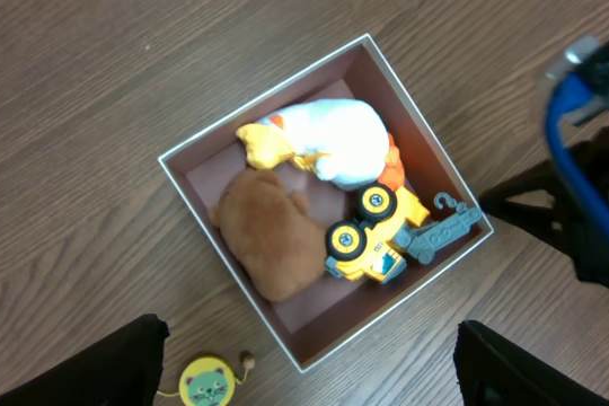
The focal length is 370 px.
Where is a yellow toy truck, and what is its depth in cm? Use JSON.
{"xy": [367, 241], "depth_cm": 31.3}
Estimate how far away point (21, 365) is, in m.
0.33
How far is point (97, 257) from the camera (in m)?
0.34
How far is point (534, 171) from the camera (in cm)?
24.9
